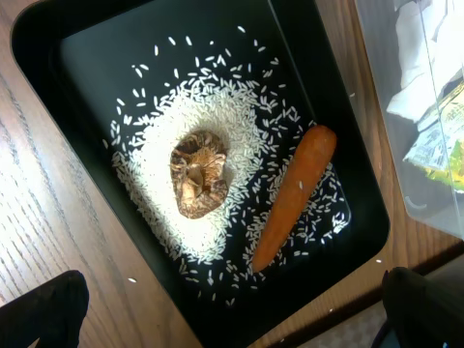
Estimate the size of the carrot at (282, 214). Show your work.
Actual size ≈ 13.4 cm
Opposite edges: (255, 270), (326, 128)
Size in the image = √((326 - 255)² + (270 - 128)²) = 159 px
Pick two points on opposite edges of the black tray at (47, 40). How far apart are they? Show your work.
Actual size ≈ 19.6 cm
Opposite edges: (105, 197), (329, 50)
Size in the image = √((329 - 105)² + (197 - 50)²) = 268 px
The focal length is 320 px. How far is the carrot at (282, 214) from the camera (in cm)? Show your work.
Distance from the camera = focal length · actual size / size in the image = 320 · 13.4 / 159 = 27.0 cm
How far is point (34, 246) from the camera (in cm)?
22.6
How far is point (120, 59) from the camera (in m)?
0.219
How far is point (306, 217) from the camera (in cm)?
29.1
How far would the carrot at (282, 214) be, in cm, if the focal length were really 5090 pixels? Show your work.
Distance from the camera = focal length · actual size / size in the image = 5090 · 13.4 / 159 = 429.0 cm
